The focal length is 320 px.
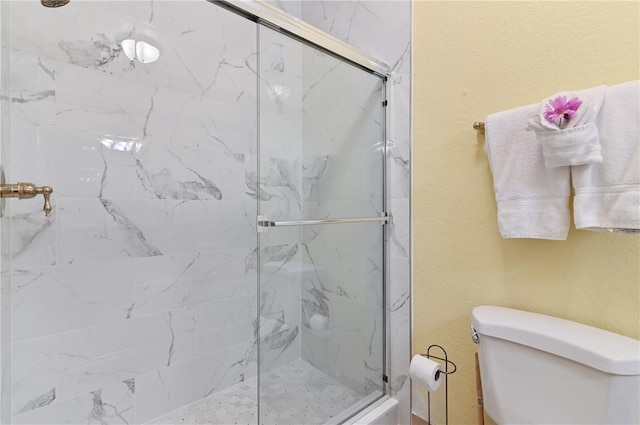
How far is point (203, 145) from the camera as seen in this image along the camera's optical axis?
1.66 meters

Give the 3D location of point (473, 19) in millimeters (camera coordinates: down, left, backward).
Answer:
(-733, -583, -1204)

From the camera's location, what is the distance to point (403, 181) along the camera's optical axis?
143 centimetres

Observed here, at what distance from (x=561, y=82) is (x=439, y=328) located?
0.98m

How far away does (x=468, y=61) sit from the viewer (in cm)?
122

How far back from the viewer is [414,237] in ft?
4.59

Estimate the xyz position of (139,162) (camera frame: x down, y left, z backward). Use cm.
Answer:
(-23, 84, -147)

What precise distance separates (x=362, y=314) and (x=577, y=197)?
0.92 meters

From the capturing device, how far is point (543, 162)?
0.97 meters

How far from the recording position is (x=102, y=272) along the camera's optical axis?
1379mm

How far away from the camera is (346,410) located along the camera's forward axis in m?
1.35

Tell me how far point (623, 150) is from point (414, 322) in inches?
37.2

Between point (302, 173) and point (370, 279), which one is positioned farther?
point (370, 279)

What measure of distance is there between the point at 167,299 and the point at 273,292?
72 cm

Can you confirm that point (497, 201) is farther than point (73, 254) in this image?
No

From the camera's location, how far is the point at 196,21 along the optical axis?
1.62m

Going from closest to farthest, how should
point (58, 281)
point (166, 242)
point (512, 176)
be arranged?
point (512, 176) < point (58, 281) < point (166, 242)

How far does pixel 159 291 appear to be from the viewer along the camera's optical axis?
5.02ft

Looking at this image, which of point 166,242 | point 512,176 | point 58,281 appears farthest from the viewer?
point 166,242

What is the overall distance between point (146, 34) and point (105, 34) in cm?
17

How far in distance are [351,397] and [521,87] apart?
54.8 inches

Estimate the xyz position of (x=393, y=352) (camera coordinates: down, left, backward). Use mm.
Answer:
(649, -341, -1469)

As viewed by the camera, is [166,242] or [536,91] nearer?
[536,91]
